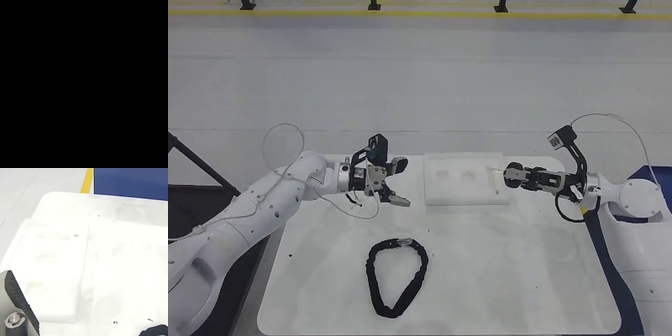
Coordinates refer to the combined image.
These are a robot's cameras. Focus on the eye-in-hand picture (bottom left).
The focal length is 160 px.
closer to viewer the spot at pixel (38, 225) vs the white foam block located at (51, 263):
the white foam block located at (51, 263)
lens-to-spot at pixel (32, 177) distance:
2131 millimeters
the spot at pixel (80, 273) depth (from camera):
385 millimeters
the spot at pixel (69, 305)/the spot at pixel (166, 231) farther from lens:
the spot at pixel (166, 231)
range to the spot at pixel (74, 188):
1926 millimeters
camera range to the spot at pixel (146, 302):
360 millimeters
